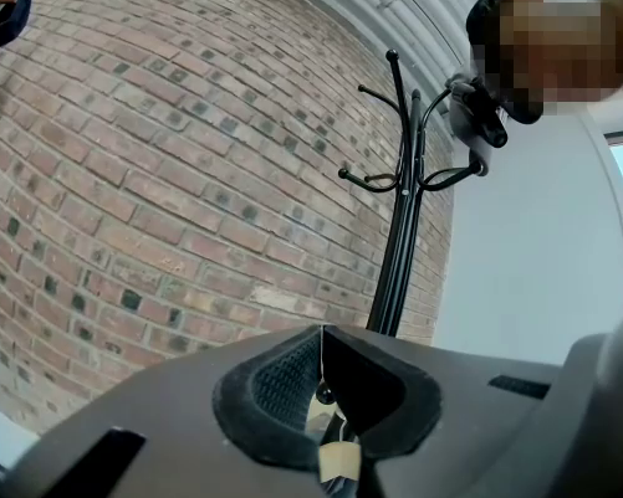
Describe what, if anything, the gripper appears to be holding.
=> The gripper does not appear to be holding any clear object.
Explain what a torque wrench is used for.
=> It is used to tighten a bolt or nut to a specific torque.
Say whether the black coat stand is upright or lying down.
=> Upright
How far does the rack at (401,227) lie from the point of view of this shot? Use a full sentence.
=> Measured from the camera, the rack at (401,227) is 295 millimetres away.
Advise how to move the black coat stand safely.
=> Grip its pole firmly and keep it upright.
